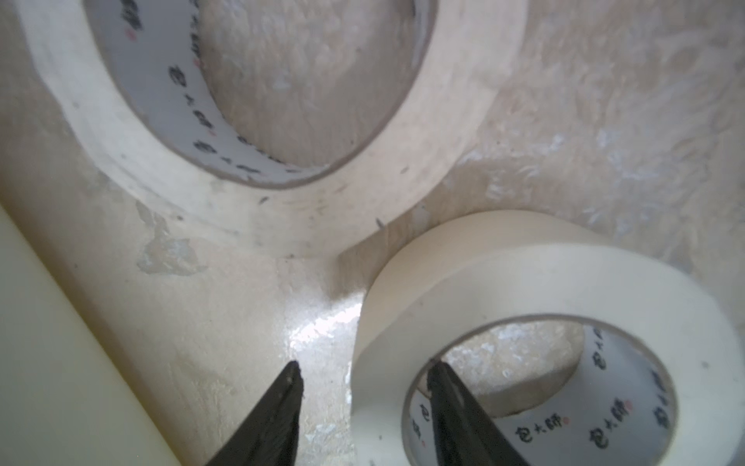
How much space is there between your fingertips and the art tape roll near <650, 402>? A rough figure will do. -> 4 inches.
